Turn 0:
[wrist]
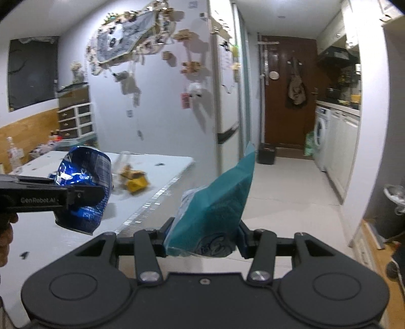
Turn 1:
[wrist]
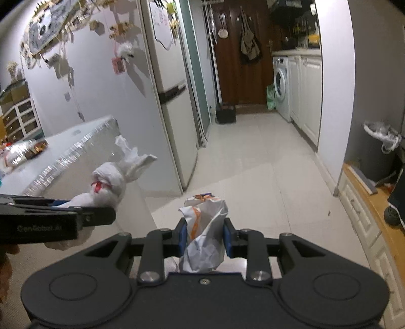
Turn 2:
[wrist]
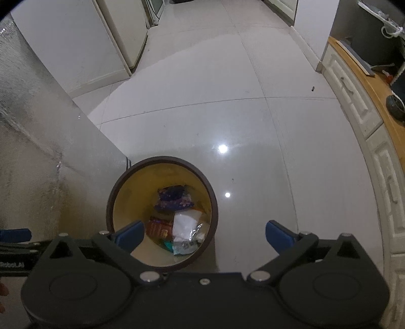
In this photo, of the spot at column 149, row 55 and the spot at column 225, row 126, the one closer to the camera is the spot at column 225, row 126.
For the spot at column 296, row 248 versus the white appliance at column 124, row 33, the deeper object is the white appliance at column 124, row 33.
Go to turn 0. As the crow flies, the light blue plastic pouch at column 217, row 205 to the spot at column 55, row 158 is 47.9 inches.
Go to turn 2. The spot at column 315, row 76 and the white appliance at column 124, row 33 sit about 42.1 inches from each other.
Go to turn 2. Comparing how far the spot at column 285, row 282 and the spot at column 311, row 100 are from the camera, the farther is the spot at column 311, row 100.
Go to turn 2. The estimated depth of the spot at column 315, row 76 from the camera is 31.5 inches.
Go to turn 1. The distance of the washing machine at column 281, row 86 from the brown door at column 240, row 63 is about 34.6 inches.
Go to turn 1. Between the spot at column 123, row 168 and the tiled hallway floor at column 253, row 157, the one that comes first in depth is the spot at column 123, row 168.
